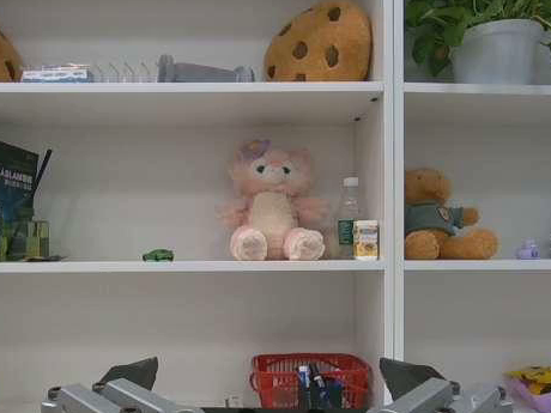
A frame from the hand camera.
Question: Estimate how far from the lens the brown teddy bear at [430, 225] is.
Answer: Around 39.8 inches.

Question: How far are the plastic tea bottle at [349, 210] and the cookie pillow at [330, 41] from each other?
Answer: Around 13.9 inches.

